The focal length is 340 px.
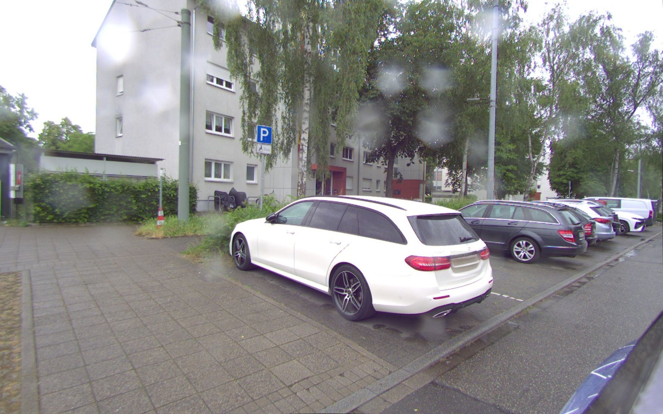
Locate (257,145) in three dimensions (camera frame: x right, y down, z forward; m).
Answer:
(-1.71, -1.37, 8.44)

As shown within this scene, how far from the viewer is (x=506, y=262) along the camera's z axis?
809 centimetres

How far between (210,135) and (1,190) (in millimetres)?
9371

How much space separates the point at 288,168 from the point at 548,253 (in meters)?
16.2

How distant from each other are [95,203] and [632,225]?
2307 cm

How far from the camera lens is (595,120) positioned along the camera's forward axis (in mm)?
28436

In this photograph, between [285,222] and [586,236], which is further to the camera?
[586,236]

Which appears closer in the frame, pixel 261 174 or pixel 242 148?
pixel 242 148

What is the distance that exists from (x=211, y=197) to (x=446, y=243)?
17.7 m

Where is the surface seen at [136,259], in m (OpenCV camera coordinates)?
(-3.69, 1.05, 6.64)

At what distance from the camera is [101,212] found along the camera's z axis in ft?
38.6

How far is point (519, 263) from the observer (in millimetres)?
8223

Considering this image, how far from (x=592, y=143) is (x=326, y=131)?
87.7 ft

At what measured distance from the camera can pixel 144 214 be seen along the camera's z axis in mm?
12493

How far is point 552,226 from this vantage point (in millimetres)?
7977

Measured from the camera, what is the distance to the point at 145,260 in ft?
21.7

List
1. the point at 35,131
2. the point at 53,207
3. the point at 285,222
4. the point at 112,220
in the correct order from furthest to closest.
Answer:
the point at 35,131, the point at 112,220, the point at 53,207, the point at 285,222

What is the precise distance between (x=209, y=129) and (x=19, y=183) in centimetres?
1003

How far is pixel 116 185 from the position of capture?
12.0 meters

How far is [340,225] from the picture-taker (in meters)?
4.56

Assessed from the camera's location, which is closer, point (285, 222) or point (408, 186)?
point (285, 222)

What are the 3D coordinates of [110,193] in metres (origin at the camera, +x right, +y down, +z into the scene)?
(-7.49, -0.33, 11.87)

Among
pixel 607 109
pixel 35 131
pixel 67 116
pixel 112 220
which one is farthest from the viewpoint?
pixel 67 116
